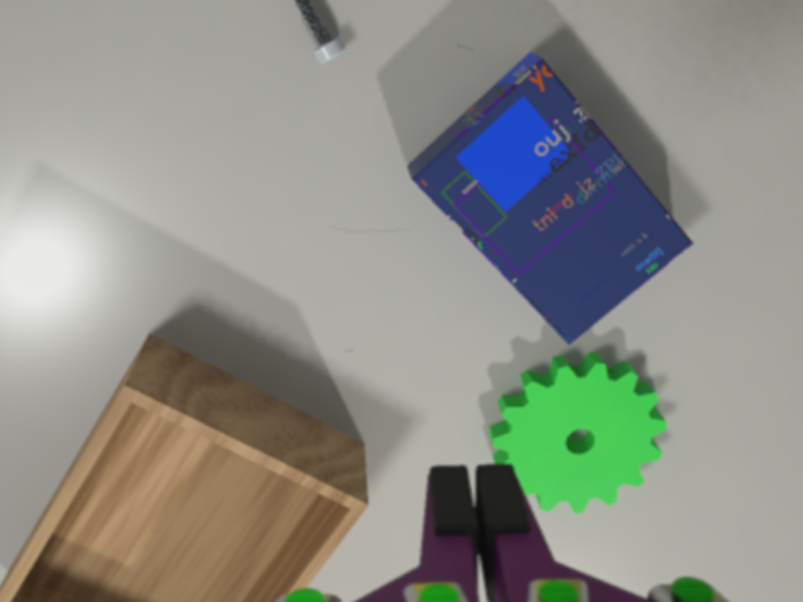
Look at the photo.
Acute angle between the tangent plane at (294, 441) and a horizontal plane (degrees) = 90°
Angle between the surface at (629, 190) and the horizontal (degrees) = 0°
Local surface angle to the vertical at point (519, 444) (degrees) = 90°
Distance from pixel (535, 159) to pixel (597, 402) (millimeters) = 79 mm
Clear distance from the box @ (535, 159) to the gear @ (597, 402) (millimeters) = 10 mm
